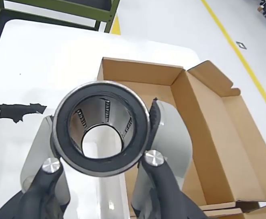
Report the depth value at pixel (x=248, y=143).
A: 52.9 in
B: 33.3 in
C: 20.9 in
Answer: C: 20.9 in
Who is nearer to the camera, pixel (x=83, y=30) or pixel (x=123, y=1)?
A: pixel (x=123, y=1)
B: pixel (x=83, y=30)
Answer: B: pixel (x=83, y=30)
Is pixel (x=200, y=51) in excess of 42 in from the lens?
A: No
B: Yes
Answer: B: Yes
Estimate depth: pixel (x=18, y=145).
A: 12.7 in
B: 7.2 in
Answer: A: 12.7 in
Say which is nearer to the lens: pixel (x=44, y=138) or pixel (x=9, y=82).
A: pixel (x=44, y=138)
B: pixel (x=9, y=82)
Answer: A: pixel (x=44, y=138)
